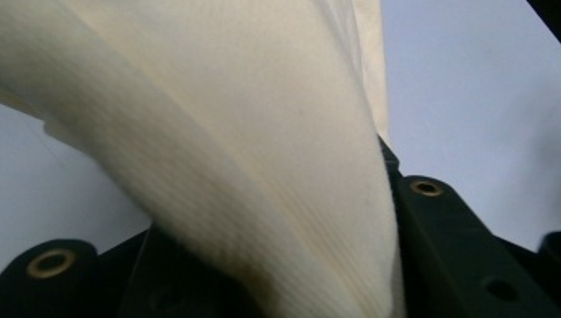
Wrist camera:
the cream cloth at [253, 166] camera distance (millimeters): 59
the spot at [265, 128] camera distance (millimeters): 62
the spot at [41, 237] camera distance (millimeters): 143
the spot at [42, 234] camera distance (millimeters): 144
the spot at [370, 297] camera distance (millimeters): 64
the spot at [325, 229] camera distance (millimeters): 62
